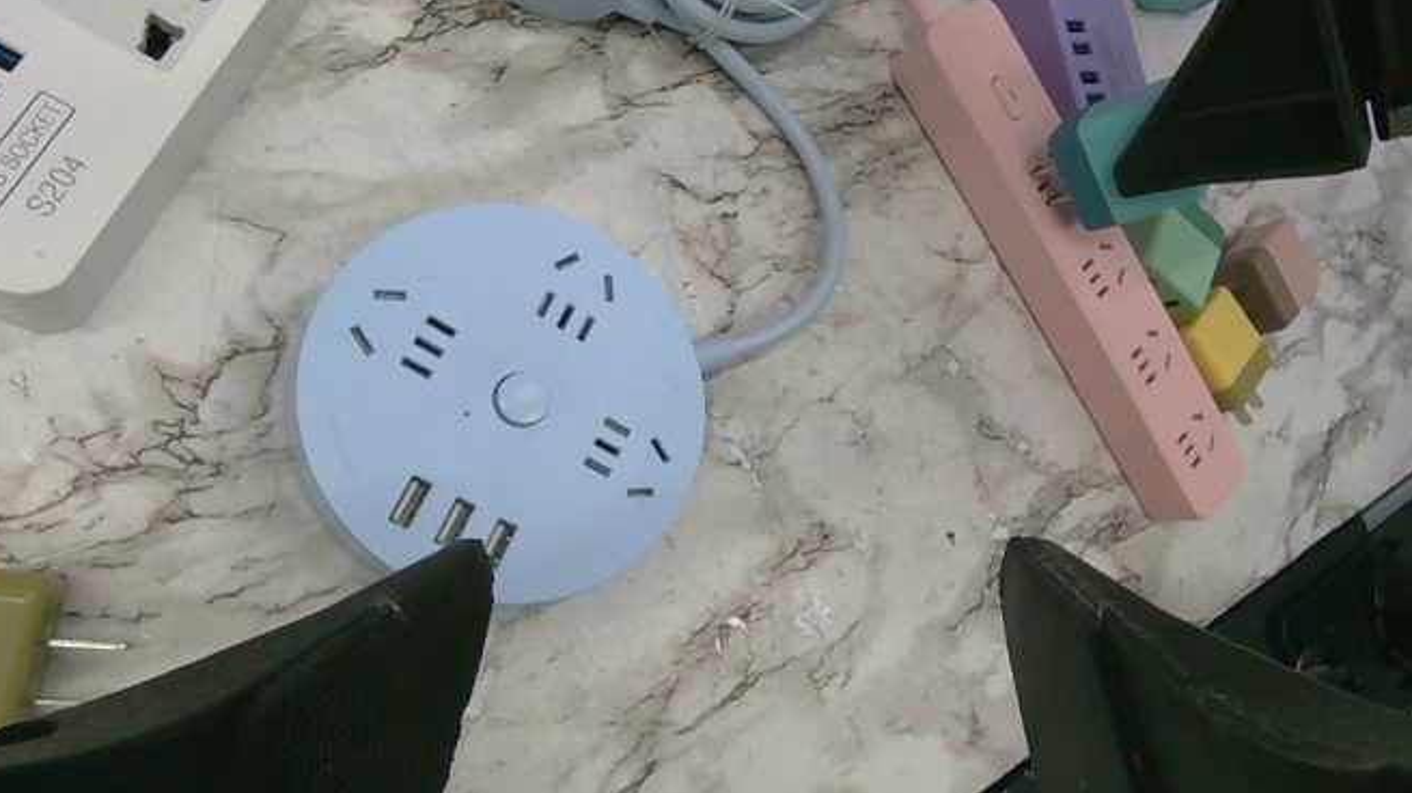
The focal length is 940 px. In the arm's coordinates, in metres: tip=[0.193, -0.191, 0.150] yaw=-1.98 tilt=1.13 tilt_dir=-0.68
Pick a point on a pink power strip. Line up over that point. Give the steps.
Pink power strip: at (962, 70)
Going straight down, the gripper lands at: (543, 579)
Error right in the image ≈ 0.147 m
Error up in the image ≈ 0.190 m
Image right, in the arm's axes = (cos(yaw), sin(yaw)) = (cos(-1.98), sin(-1.98)) = (-0.398, -0.917)
Image up, in the arm's axes = (-sin(yaw), cos(yaw)) = (0.917, -0.398)
Move = error right × image right + error up × image up = 0.147 × (-0.398, -0.917) + 0.190 × (0.917, -0.398) = (0.116, -0.210) m
Target = tip + move = (0.193, -0.191) + (0.116, -0.210) = (0.309, -0.401) m
Distance to move = √(0.116² + (-0.210)²) = 0.240 m
Lined up already (within 0.02 m)? 0.240 ≥ 0.02, so no
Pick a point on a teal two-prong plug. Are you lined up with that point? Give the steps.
Teal two-prong plug: at (1089, 138)
Going straight down, the gripper lands at: (543, 579)
Error right in the image ≈ 0.174 m
Error up in the image ≈ 0.154 m
Image right, in the arm's axes = (cos(yaw), sin(yaw)) = (cos(-1.98), sin(-1.98)) = (-0.398, -0.917)
Image up, in the arm's axes = (-sin(yaw), cos(yaw)) = (0.917, -0.398)
Move = error right × image right + error up × image up = 0.174 × (-0.398, -0.917) + 0.154 × (0.917, -0.398) = (0.072, -0.221) m
Target = tip + move = (0.193, -0.191) + (0.072, -0.221) = (0.265, -0.412) m
Distance to move = √(0.072² + (-0.221)²) = 0.232 m
Lined up (within 0.02 m)? 0.232 ≥ 0.02, so no
